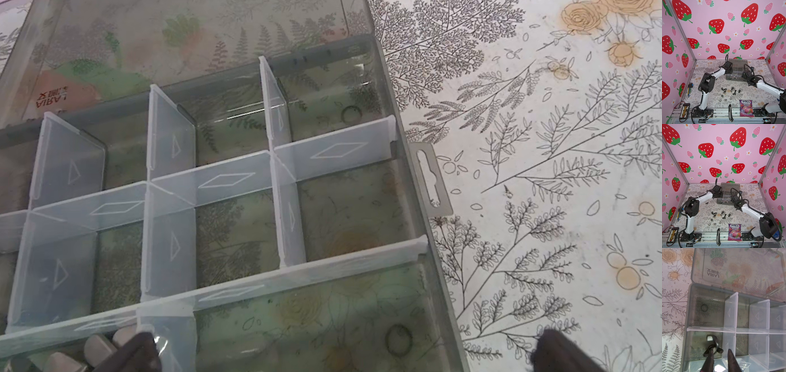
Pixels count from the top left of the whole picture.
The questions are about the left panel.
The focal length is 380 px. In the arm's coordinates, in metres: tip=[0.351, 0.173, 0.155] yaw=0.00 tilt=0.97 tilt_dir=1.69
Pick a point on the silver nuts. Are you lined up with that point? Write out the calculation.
Silver nuts: pixel (55, 371)
Spot straight below the gripper: (385, 354)
Error right in the picture ≈ -0.193 m
Error up in the picture ≈ -0.008 m
Picture right, in the arm's axes = (cos(yaw), sin(yaw)) = (cos(0.00), sin(0.00)) = (1.000, 0.000)
Picture up, in the arm's axes = (-sin(yaw), cos(yaw)) = (0.000, 1.000)
Move = error right × picture right + error up × picture up = -0.193 × (1.000, 0.000) + (-0.008) × (0.000, 1.000) = (-0.193, -0.008) m
Target = tip + move = (0.351, 0.173) + (-0.193, -0.008) = (0.158, 0.165) m
Distance to move = √((-0.193)² + (-0.008)²) = 0.193 m
Lined up (within 0.02 m)? 0.193 ≥ 0.02, so no
